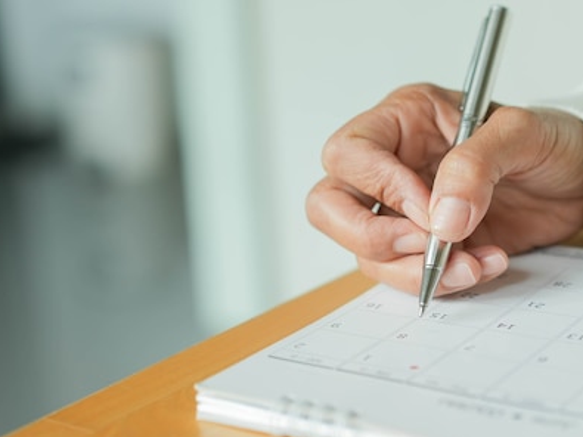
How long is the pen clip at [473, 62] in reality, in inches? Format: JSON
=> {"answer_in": 1.6}
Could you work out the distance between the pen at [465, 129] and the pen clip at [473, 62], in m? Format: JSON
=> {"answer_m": 0.031}
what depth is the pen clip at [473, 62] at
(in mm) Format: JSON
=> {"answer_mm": 684}
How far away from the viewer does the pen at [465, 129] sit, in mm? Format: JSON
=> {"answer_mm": 671}
